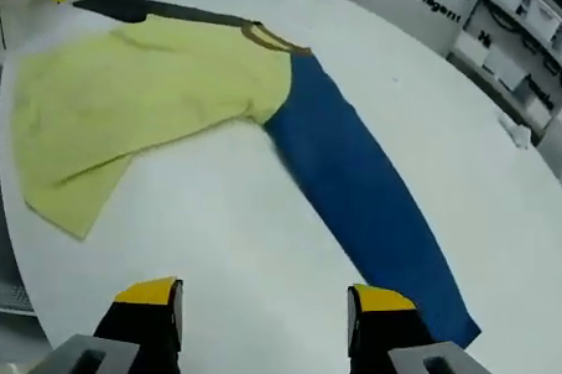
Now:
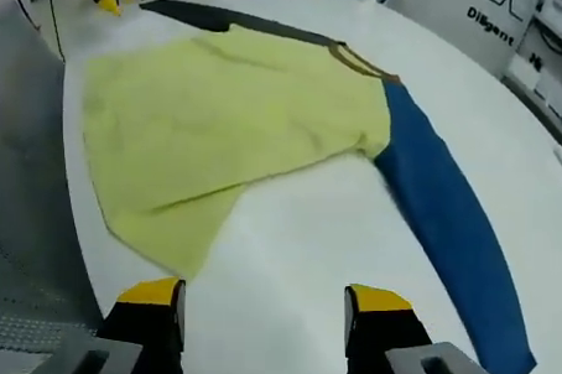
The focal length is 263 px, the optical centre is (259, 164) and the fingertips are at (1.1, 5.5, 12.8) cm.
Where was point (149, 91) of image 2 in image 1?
[67, 82]
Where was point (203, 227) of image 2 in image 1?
[96, 193]
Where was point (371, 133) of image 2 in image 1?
[259, 100]
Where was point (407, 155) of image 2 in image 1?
[302, 119]
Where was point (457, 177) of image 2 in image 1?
[363, 138]
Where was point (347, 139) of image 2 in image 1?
[234, 107]
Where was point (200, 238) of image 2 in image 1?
[93, 202]
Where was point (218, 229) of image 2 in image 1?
[109, 194]
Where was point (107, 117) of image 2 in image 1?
[32, 108]
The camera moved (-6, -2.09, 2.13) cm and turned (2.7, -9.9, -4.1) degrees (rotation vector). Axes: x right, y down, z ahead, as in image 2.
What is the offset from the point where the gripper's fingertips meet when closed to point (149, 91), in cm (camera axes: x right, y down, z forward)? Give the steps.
In image 1: (67, 82)
Lens distortion: too large to triangulate
Estimated depth ≈ 27.4 cm
Right of the camera ≈ -12.6 cm
Down from the camera ≈ -8.5 cm
From the fingertips = (right, down, depth) − fingertips = (-12.6, -8.5, 27.4) − (1.1, 5.5, 12.8) = (-13.7, -14.0, 14.6) cm
Is that point where the fingertips would close? no
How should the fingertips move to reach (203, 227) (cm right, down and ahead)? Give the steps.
In image 1: (96, 193)
Lens distortion: too large to triangulate
Estimated depth ≈ 17.7 cm
Right of the camera ≈ -3.9 cm
Down from the camera ≈ 4.4 cm
From the fingertips = (right, down, depth) − fingertips = (-3.9, 4.4, 17.7) − (1.1, 5.5, 12.8) = (-5.0, -1.1, 4.9) cm
Is that point where the fingertips would close? no
